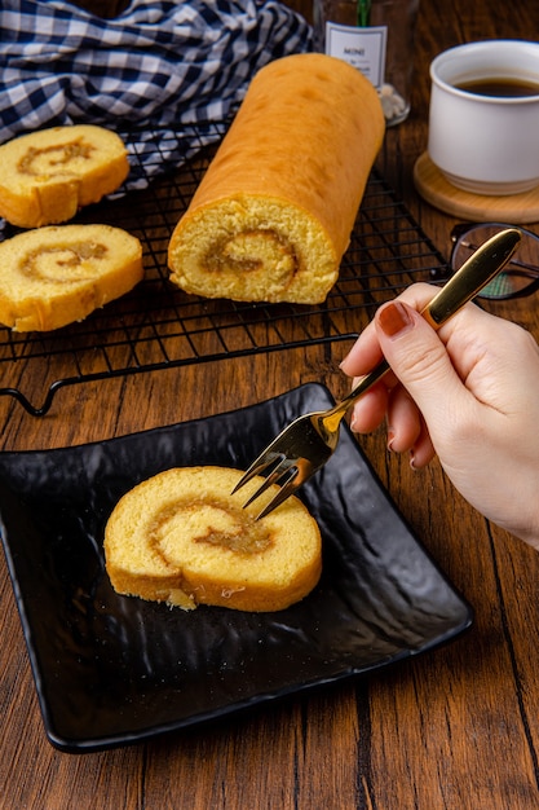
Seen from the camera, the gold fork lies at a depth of 58.5 centimetres.
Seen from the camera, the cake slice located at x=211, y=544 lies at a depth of 58.4 centimetres.
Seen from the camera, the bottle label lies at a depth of 87.5 centimetres.
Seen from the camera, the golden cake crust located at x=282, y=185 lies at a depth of 70.7 centimetres.
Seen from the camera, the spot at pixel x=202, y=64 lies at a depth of 89.4 centimetres.
